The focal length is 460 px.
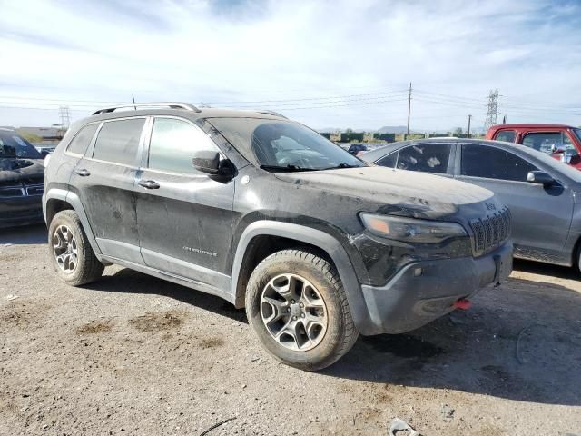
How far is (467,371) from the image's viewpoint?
3.14 meters

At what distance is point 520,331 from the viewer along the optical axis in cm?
376

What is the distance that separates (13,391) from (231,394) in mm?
1364

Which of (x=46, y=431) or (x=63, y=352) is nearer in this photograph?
(x=46, y=431)

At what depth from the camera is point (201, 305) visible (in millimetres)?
4301

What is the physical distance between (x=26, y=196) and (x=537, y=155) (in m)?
7.21

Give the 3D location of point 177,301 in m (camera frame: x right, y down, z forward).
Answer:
(-1.08, 0.79, 4.40)

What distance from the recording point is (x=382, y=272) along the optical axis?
107 inches

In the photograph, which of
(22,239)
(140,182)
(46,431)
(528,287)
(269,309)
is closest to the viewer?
(46,431)

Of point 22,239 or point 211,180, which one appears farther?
point 22,239

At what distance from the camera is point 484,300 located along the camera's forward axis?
443 centimetres

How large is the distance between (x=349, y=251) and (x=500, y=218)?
4.28 feet

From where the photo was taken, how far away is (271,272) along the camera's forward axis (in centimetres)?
313

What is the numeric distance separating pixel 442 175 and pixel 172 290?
3.54m

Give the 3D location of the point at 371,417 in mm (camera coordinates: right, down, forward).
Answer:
(465, 1140, 2631)

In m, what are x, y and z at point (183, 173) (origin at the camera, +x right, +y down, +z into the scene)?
(-0.85, -0.35, 3.65)

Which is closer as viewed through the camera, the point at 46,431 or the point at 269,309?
the point at 46,431

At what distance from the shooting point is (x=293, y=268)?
119 inches

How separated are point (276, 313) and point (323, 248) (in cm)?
64

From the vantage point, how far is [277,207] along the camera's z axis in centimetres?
307

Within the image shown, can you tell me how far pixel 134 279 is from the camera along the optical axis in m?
5.07

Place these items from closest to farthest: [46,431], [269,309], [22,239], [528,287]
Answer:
[46,431], [269,309], [528,287], [22,239]

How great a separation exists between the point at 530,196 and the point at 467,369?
2.78 m
